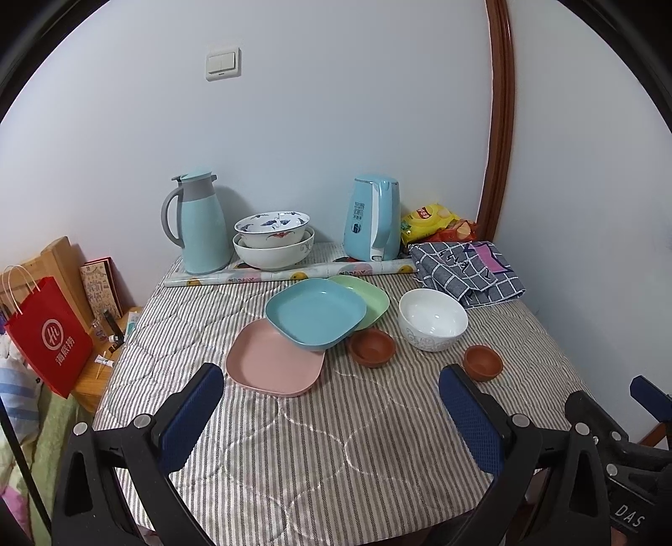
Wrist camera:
Q: The blue plate at (315, 313) vs the checked cloth at (466, 267), which is nearer the lens?
A: The blue plate
Q: What's the 3D distance the pink plate at (273, 366) to the spot at (473, 280) in inches?
A: 18.3 in
Q: Does the teal thermos jug at (200, 223) fall at a range of less than 30 in from the camera? Answer yes or no.
A: Yes
Q: Does the camera see the pink plate at (273, 366) at a greater distance than the teal kettle at (374, 219)? Answer yes or no.
A: No
Q: Range to the white bowl at (433, 319) in inches?
A: 17.3 in
Q: State how much farther from the camera the spot at (436, 231) is than the rolled sheet at (290, 273). Report lengths in inches.
A: 3.5 in
